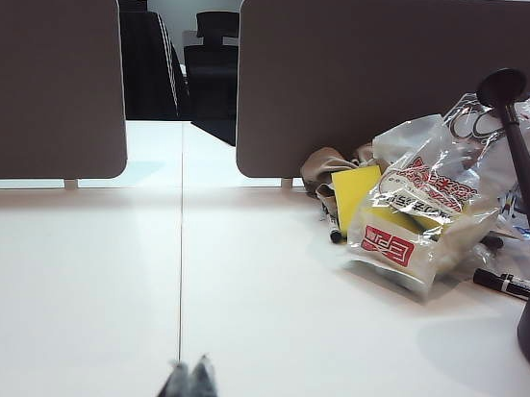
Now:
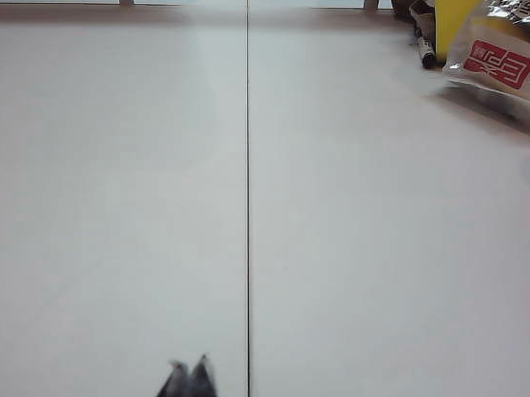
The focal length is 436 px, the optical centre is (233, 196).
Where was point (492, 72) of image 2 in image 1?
[383, 252]
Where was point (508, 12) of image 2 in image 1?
[387, 204]
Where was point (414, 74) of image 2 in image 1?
[324, 247]
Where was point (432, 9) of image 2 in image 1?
[334, 193]
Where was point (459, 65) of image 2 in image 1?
[357, 245]
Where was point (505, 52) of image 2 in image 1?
[390, 236]
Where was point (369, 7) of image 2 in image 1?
[286, 185]
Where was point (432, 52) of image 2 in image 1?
[337, 229]
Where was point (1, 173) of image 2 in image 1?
out of view
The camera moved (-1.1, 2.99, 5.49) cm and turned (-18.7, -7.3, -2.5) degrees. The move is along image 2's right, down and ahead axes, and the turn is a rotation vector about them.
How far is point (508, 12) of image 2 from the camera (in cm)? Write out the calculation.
In image 1: (387, 204)
Lens distortion: small
With the camera's turn undone = (387, 204) rotated by (18.7, 7.3, 2.5) degrees = (465, 62)
Shift in y = 62 - 12 = 50 px
Pixels from centre = 62 - 196 = -134 px
Depth = (focal length · move down - pixels from centre · move ahead) / shift = (436 · 2.99 - (-134) · 5.49) / 50 = (1303.64 - (-735.66)) / 50 = 2039.3 / 50 = 40.8 cm
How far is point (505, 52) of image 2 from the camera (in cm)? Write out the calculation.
In image 1: (390, 236)
Lens distortion: small
With the camera's turn undone = (390, 236) rotated by (18.7, 7.3, 2.5) degrees = (462, 98)
Shift in y = 98 - 52 = 46 px
Pixels from centre = 98 - 196 = -98 px
Depth = (focal length · move down - pixels from centre · move ahead) / shift = (436 · 2.99 - (-98) · 5.49) / 46 = (1303.64 - (-538.02)) / 46 = 1841.66 / 46 = 40.0 cm
